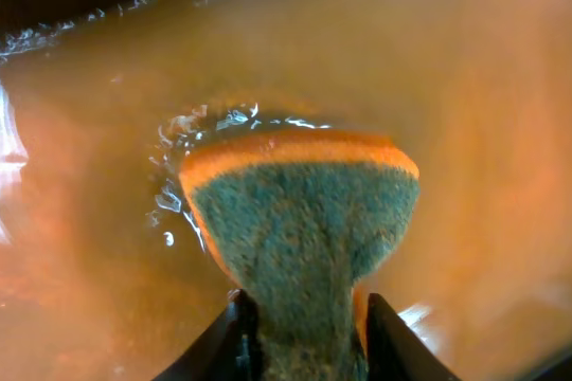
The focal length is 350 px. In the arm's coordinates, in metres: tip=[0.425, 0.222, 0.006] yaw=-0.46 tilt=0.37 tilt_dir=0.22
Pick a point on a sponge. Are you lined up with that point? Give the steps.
Sponge: pixel (302, 195)
Where the gripper would land: (307, 313)
Error right in the image ≈ -0.003 m
Error up in the image ≈ 0.036 m
Image right, in the arm's axes = (cos(yaw), sin(yaw)) = (cos(-0.46), sin(-0.46)) = (0.896, -0.444)
Image up, in the arm's axes = (-sin(yaw), cos(yaw)) = (0.444, 0.896)
Move = error right * image right + error up * image up = -0.003 * (0.896, -0.444) + 0.036 * (0.444, 0.896) = (0.013, 0.034) m
Target = tip + move = (0.425, 0.222) + (0.013, 0.034) = (0.438, 0.256) m
Distance to move = sqrt(0.013^2 + 0.034^2) = 0.036 m
Lined up (within 0.02 m)? 0.036 >= 0.02, so no
